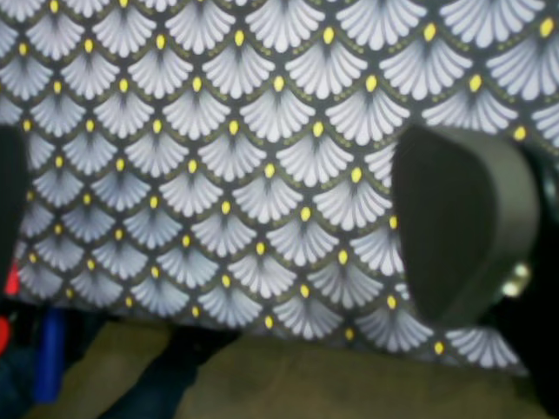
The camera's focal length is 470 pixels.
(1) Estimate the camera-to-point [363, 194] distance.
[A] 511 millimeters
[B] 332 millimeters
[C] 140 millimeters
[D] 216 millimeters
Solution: [D]
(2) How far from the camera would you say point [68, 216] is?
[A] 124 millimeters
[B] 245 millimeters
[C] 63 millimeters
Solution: [B]
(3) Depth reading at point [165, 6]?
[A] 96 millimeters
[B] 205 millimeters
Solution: [B]
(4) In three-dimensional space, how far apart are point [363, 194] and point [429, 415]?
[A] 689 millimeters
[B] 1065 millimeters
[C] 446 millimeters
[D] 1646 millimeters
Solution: [B]
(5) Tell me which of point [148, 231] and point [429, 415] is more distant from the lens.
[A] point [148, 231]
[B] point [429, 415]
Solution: [B]
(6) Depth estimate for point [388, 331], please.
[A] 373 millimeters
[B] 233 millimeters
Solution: [B]
